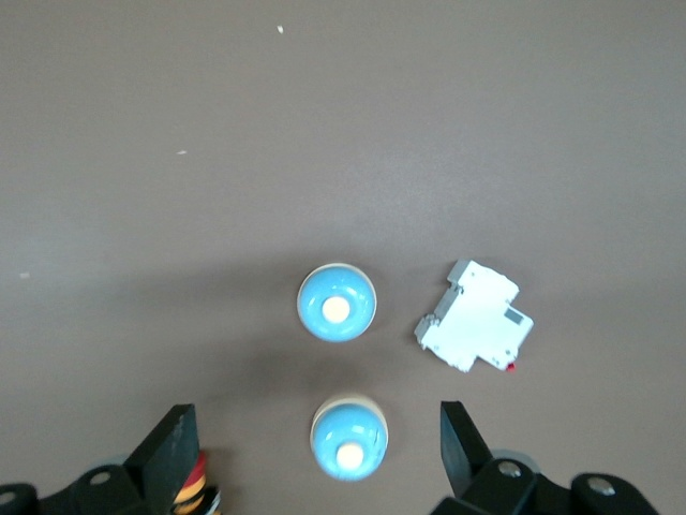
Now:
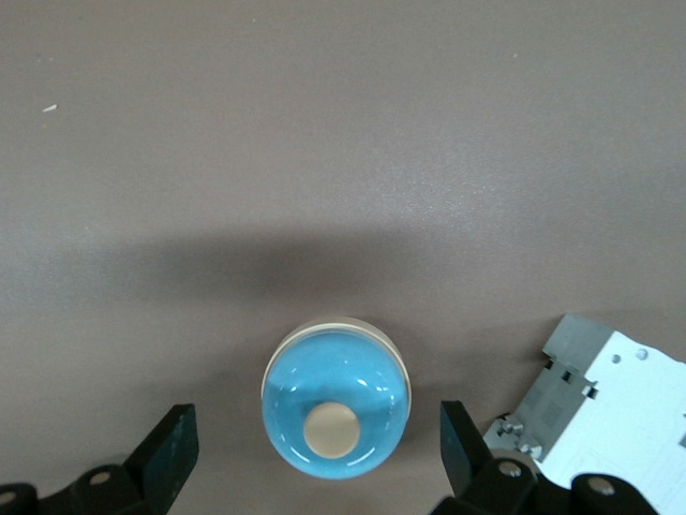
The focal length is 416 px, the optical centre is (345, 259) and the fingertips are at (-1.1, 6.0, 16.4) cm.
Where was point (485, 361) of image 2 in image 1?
[416, 285]
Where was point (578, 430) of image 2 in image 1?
[455, 310]
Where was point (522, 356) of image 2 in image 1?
[436, 282]
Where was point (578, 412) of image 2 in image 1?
[455, 300]
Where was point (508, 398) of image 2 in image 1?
[429, 305]
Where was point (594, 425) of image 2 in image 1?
[463, 307]
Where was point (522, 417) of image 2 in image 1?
[435, 313]
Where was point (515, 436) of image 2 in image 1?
[429, 321]
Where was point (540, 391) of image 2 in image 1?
[444, 299]
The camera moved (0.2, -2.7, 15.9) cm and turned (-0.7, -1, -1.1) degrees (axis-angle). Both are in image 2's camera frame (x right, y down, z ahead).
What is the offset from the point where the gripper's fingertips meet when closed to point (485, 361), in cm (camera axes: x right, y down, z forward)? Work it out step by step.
In image 1: (416, 285)
Lens distortion: small
Without the rotation = (416, 285) rotated by (0.7, 1, 1.1) degrees = (423, 281)
Disparity in y = 281 - 361 = -80 px
Pixels from centre = 281 - 259 = 22 px
Depth = (focal length * move down - pixels from centre * move ahead) / disparity = (416 * (-2.7) - 22 * 15.9) / (-80) = (-1123.2 - 349.8) / (-80) = -1473 / (-80) = 18.4 cm
Right of the camera = (x - centre x) * depth / focal length = (485 - 345) * 18.4 / 416 = 6.2 cm
Down from the camera = (y - centre y) * depth / focal length = (361 - 259) * 18.4 / 416 = 4.5 cm
Offset = (right, down, depth) - fingertips = (6.2, 4.5, 18.4) - (-1.1, 6.0, 16.4) = (7.3, -1.5, 2.0) cm
Would the fingertips close on that exact spot? no
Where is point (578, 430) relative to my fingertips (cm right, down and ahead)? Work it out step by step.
In image 1: (455, 310)
Lens distortion: small
Without the rotation = (455, 310) rotated by (0.7, 1, 1.1) degrees = (462, 307)
Disparity in y = 307 - 430 = -123 px
Pixels from centre = 307 - 259 = 48 px
Depth = (focal length * move down - pixels from centre * move ahead) / disparity = (416 * (-2.7) - 48 * 15.9) / (-123) = (-1123.2 - 763.2) / (-123) = -1886.4 / (-123) = 15.3 cm
Right of the camera ≈ 8.7 cm
Down from the camera ≈ 6.4 cm
Offset = (right, down, depth) - fingertips = (8.7, 6.4, 15.3) - (-1.1, 6.0, 16.4) = (9.8, 0.4, -1.1) cm
Would the fingertips close on that exact spot? no
